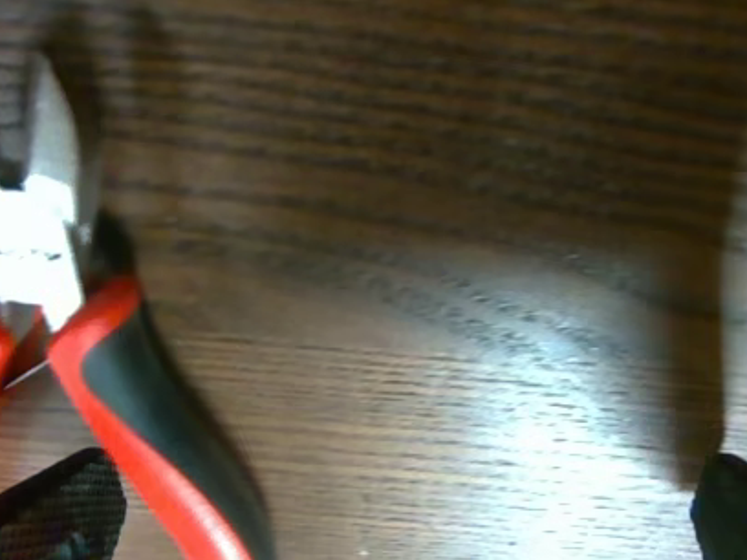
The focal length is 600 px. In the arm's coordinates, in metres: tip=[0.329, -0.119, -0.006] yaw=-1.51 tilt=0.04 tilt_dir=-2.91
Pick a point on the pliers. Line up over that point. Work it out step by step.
Pliers: pixel (19, 288)
Going straight down, the gripper lands at: (405, 460)
Gap right in the picture ~ -0.048 m
Gap up in the picture ~ 0.039 m
Picture right, in the arm's axes = (cos(yaw), sin(yaw)) = (cos(-1.51), sin(-1.51)) = (0.061, -0.998)
Picture up, in the arm's axes = (-sin(yaw), cos(yaw)) = (0.998, 0.061)
Move = gap right * picture right + gap up * picture up = -0.048 * (0.061, -0.998) + 0.039 * (0.998, 0.061) = (0.036, 0.050) m
Target = tip + move = (0.329, -0.119) + (0.036, 0.050) = (0.365, -0.069) m
Distance to move = sqrt(0.036**2 + 0.050**2) = 0.062 m
Lined up before the move (within 0.02 m)? 0.062 >= 0.02, so no
